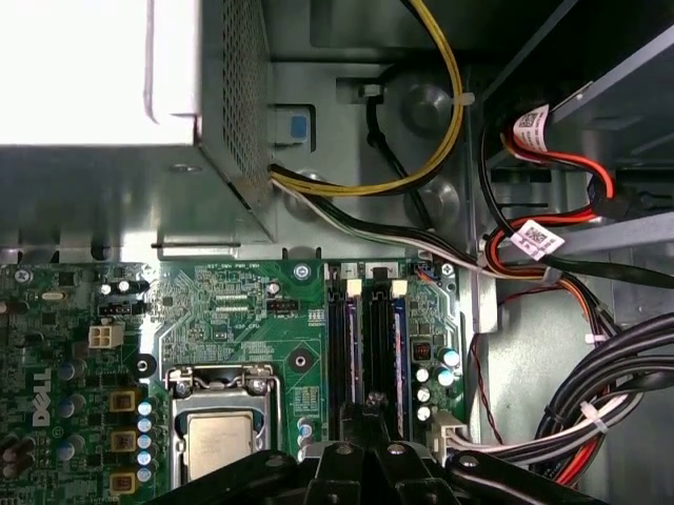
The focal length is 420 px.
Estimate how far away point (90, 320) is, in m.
0.198
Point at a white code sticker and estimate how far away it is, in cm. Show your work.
Position in the image: (534, 239)
Edge pixels: (521, 228), (552, 252)
Size in pixels = √((552 − 521)² + (252 − 228)²) = 39 px
Real size ≈ 1.3 cm
Depth = focal length × real size ÷ size in pixels = 420 × 1.3 ÷ 39 = 14.0 cm
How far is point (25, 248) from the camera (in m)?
0.204
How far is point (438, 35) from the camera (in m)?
0.160
